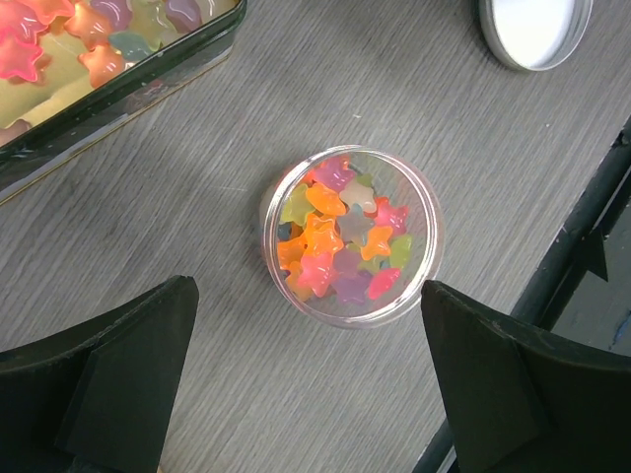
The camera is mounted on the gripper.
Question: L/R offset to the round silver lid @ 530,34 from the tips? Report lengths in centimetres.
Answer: right 14.7 cm

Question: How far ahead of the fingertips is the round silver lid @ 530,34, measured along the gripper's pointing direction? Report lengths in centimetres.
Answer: 18.3 cm

